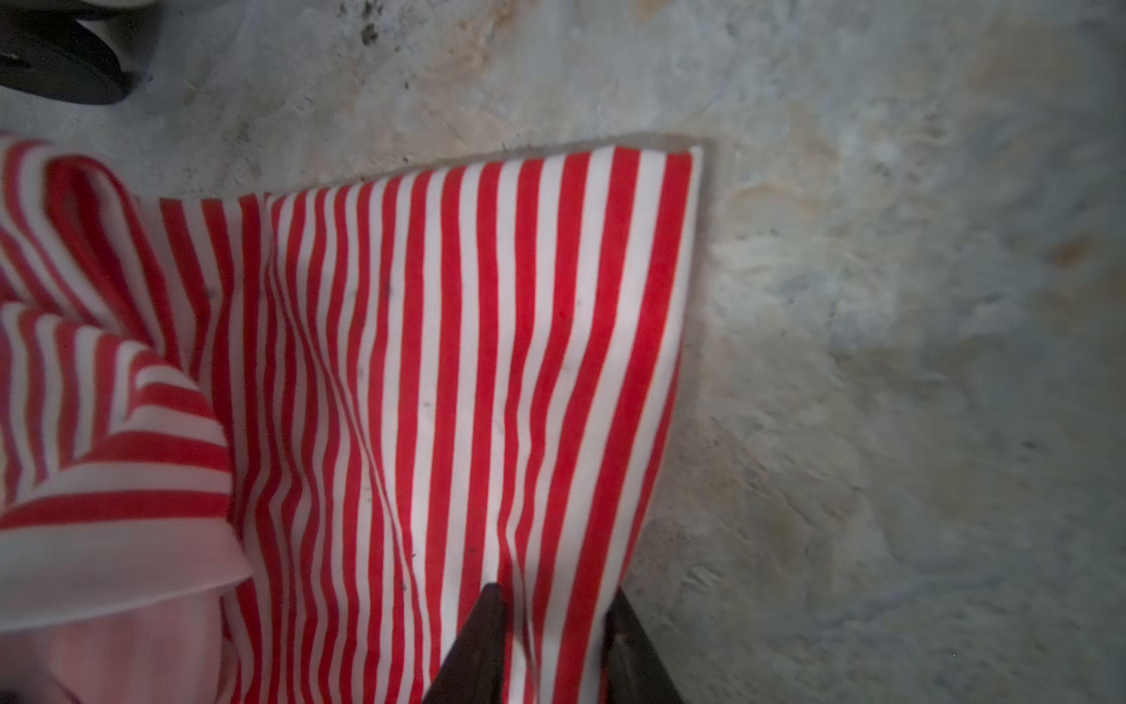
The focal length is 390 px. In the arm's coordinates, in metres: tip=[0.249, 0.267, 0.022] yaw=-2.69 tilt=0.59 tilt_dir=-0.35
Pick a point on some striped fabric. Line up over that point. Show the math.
Striped fabric: pixel (456, 365)
Where the gripper would land: (538, 604)
Offset right in the picture ≈ -0.023 m
Offset up in the picture ≈ 0.052 m
Picture right, in the arm's axes = (cos(yaw), sin(yaw)) = (cos(-2.69), sin(-2.69)) = (-0.900, -0.436)
Picture up, in the arm's axes = (-sin(yaw), cos(yaw)) = (0.436, -0.900)
Move = offset right · picture right + offset up · picture up = -0.023 · (-0.900, -0.436) + 0.052 · (0.436, -0.900) = (0.043, -0.037) m
Goal = tip + move = (0.249, 0.267) + (0.043, -0.037) = (0.292, 0.230) m
Distance to move = √(0.043² + (-0.037)²) = 0.057 m
Lined up already (within 0.02 m)? 0.057 ≥ 0.02, so no
